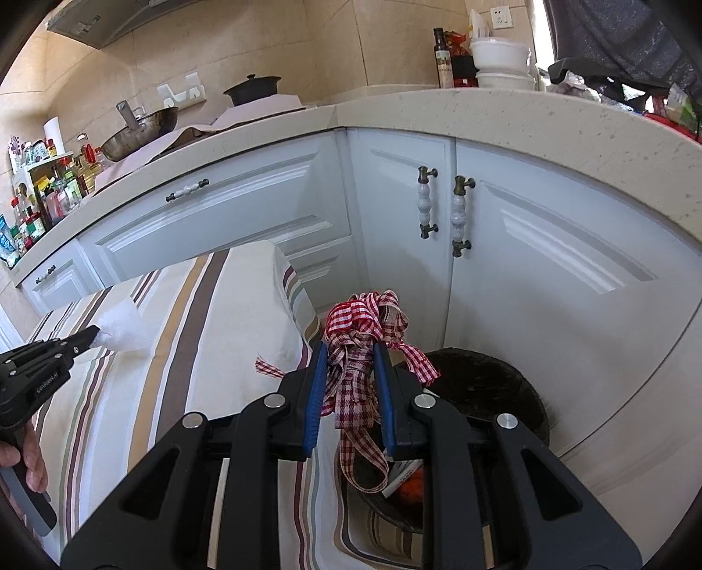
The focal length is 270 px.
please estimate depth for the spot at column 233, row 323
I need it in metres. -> 0.251 metres.
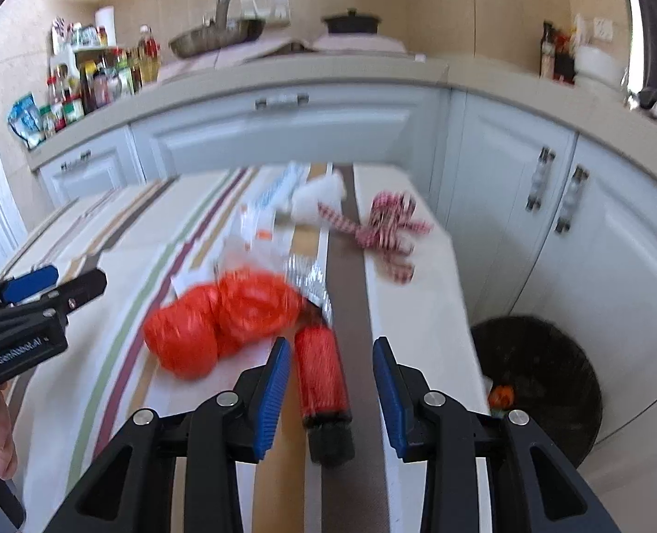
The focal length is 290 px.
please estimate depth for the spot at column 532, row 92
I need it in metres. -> 0.312 metres.
